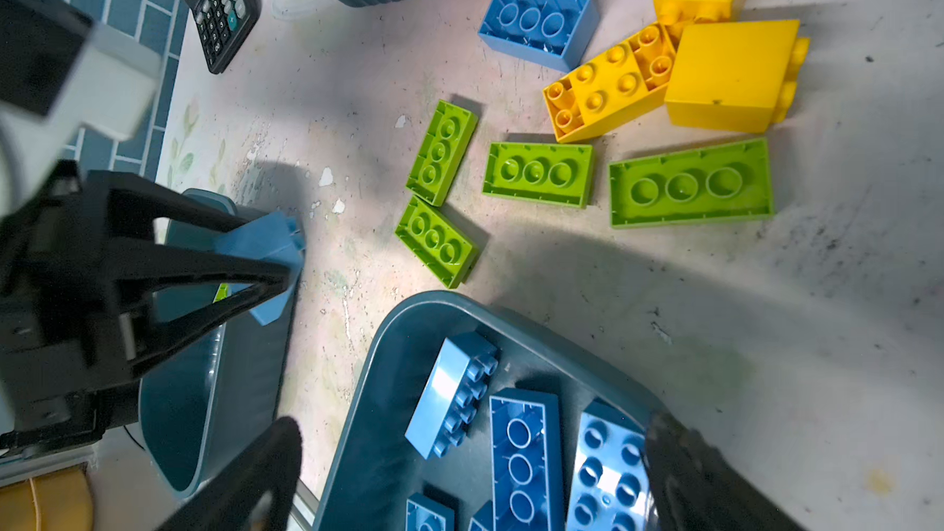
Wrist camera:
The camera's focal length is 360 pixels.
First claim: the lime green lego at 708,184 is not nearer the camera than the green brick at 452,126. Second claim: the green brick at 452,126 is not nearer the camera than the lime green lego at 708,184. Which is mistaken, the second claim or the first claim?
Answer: the first claim
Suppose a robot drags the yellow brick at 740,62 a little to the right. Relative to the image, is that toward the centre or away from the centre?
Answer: away from the centre
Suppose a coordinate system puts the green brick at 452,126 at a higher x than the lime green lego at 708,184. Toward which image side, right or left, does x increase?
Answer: left
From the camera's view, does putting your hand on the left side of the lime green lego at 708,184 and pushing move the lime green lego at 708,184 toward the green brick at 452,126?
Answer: no
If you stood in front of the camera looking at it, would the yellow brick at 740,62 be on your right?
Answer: no
